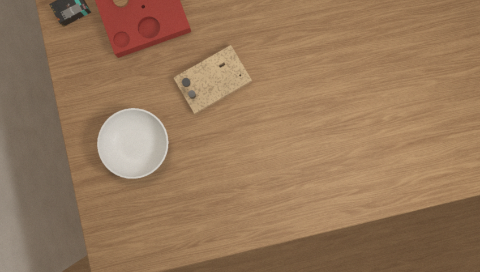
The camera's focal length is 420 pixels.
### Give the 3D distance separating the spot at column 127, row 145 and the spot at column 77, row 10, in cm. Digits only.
27.5

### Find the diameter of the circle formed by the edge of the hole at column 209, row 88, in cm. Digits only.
1.2

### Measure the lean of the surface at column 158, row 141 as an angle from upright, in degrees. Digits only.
57

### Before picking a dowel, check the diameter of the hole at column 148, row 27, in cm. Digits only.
4.3

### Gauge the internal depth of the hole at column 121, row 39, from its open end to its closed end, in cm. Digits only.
0.7

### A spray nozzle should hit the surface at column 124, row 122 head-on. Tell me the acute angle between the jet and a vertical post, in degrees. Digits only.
38

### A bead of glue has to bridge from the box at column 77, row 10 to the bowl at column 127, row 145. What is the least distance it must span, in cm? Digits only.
20.7

